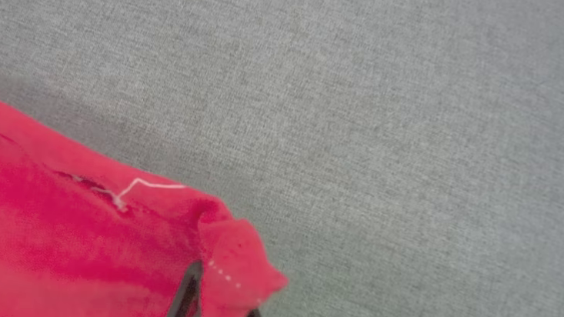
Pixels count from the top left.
nearer the camera? the spot at pixel <97, 267> or the spot at pixel <444, 295>
spot at pixel <97, 267>

Would the spot at pixel <73, 248> be more than 0.06 meters from the camera in this shot? (yes/no)
yes

Distance of the spot at pixel <556, 73> relative to the spot at pixel <73, 248>? In meters, please.
0.269

What is the direct line distance between the spot at pixel <380, 138> and the spot at pixel <101, 192>? In meters, please.
0.135

